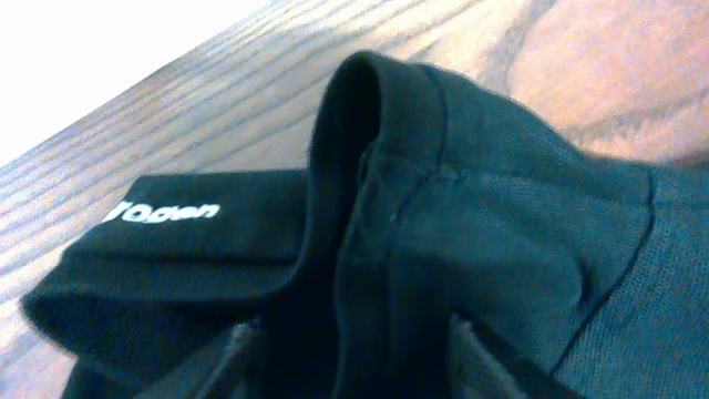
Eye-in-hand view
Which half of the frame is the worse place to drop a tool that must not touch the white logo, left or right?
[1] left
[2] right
[1]

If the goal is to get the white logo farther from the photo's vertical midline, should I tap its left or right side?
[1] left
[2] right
[2]

